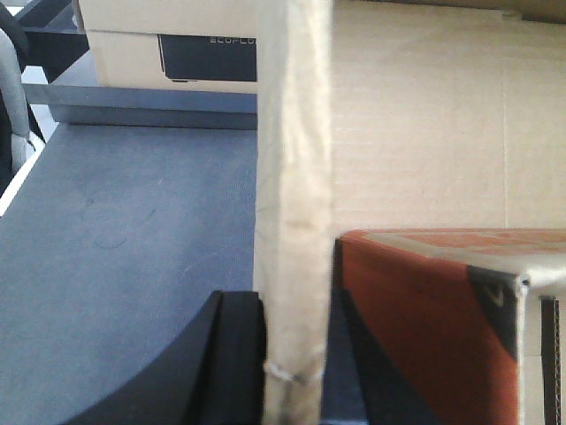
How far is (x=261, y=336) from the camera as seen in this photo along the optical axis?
0.293 feet

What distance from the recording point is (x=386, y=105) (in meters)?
0.27

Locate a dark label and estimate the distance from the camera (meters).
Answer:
[168,45], 0.739 meters

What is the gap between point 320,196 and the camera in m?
0.08

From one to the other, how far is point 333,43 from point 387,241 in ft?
0.50

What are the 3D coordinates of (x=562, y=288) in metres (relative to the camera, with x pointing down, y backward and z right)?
(0.024, -0.111, 0.073)

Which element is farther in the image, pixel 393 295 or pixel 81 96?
pixel 81 96

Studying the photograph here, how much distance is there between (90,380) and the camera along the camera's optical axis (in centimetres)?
48.5

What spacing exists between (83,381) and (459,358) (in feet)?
1.52

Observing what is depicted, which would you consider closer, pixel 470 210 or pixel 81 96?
pixel 470 210

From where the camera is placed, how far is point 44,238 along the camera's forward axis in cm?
64.7

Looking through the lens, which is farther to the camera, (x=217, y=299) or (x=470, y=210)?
(x=470, y=210)

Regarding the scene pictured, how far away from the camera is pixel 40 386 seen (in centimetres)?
49.1

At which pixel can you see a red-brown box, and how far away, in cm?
(424, 319), 15.9 cm

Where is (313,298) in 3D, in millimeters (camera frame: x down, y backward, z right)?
(19, -81, 8)

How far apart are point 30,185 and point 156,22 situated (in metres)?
0.34

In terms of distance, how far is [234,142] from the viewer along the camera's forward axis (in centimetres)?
81.1

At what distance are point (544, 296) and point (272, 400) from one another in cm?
8.6

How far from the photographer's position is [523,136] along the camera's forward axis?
0.966ft
